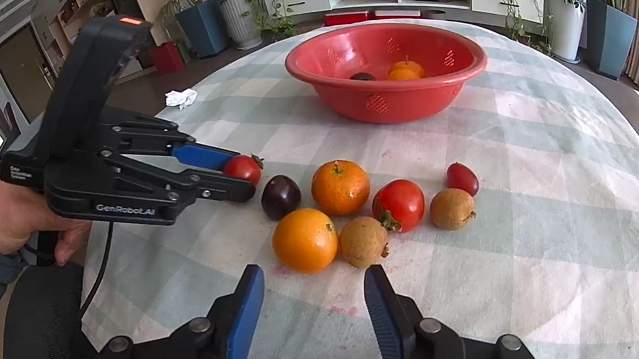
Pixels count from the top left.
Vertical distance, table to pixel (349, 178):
1 inch
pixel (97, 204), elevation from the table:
3 inches
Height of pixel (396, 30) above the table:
2 inches
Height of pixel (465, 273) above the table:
0 inches
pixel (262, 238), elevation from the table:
0 inches
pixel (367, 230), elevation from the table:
1 inch
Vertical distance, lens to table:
6 inches
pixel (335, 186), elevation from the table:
1 inch
